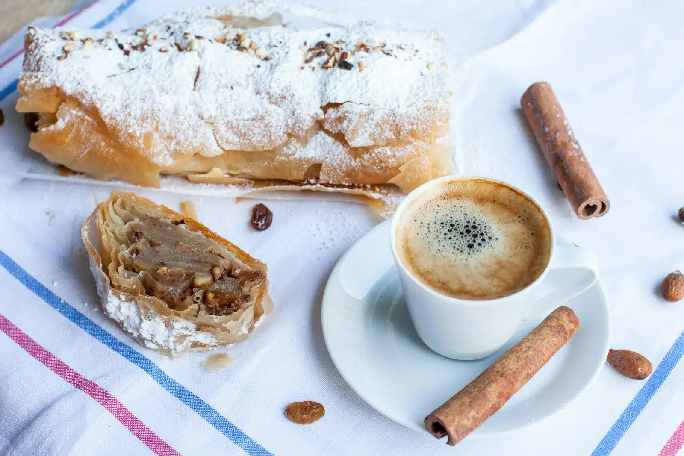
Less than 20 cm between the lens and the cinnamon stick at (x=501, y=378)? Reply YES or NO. NO.
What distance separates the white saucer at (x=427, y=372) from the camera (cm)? 43.6 cm.
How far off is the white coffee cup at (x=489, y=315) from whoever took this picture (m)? 0.407 m.
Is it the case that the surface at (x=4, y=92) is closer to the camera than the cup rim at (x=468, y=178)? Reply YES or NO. NO.
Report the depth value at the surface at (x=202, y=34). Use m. 0.528 m.
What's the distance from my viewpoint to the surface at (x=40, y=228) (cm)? 51.7 cm.
